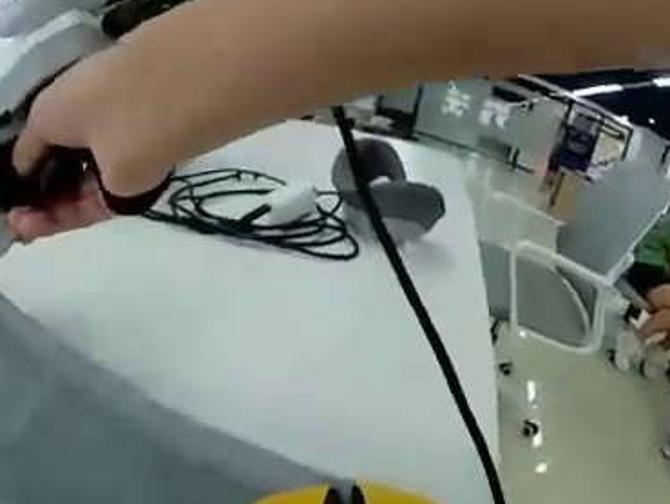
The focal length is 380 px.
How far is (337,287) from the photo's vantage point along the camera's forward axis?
0.329m

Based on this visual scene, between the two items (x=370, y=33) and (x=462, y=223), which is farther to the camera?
(x=462, y=223)

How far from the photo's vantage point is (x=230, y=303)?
10.89 inches

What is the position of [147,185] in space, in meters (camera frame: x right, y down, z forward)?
(-0.068, -0.026, 0.128)

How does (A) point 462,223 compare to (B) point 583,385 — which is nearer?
(A) point 462,223

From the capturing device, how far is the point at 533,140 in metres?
5.212

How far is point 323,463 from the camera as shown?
0.548 ft

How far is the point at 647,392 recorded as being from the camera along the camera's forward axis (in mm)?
1570

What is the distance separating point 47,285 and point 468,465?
32.9 cm

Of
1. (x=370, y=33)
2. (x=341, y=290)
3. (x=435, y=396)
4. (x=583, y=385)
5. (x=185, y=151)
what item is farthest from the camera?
(x=583, y=385)

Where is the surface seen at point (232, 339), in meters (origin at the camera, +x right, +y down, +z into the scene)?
(-0.067, 0.056, 0.240)

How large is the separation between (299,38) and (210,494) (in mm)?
173

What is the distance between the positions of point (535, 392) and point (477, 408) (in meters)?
1.528

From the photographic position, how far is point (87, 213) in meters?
0.157

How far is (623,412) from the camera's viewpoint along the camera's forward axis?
4.584ft

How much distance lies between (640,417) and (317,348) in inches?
81.40

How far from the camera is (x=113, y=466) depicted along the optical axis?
0.136 metres
